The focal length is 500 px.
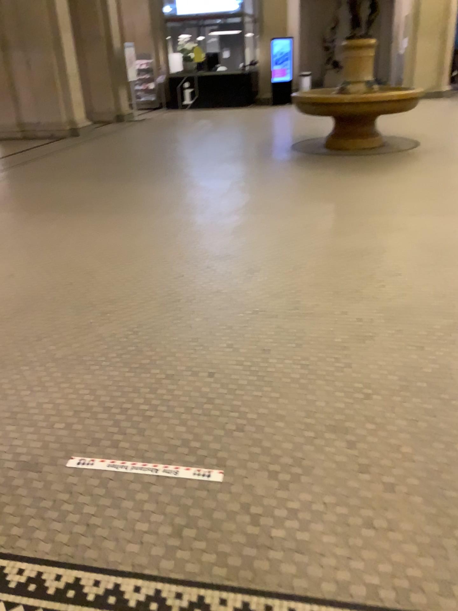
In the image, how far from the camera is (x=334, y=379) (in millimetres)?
2289

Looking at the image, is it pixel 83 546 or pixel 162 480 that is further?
pixel 162 480

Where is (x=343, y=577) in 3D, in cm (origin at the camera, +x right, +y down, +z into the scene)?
(32, 78, 141)

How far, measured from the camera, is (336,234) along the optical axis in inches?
162

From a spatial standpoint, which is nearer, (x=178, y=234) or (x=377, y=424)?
(x=377, y=424)

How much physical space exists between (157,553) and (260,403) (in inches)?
31.4

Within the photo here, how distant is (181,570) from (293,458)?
0.58 meters

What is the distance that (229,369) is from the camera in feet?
7.88

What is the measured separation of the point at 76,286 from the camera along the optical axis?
342 cm

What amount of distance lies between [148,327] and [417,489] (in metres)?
1.65

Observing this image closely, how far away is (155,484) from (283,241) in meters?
2.60

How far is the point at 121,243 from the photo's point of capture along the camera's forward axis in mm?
4156

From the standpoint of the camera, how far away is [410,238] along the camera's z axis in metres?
3.93

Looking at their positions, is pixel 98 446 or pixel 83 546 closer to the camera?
pixel 83 546

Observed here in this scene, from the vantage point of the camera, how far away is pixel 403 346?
8.20 feet

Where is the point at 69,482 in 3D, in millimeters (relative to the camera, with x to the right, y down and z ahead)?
(-568, 655, 1795)

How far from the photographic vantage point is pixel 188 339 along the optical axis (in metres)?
2.69

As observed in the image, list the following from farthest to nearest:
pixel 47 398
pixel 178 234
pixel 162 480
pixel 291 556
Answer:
1. pixel 178 234
2. pixel 47 398
3. pixel 162 480
4. pixel 291 556

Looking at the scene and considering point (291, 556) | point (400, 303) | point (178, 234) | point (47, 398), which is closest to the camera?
point (291, 556)

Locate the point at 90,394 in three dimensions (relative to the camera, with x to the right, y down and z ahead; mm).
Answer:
(-623, 431, 2277)

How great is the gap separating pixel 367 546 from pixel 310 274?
2.10 m

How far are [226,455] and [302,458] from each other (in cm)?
28

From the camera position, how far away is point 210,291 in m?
3.23
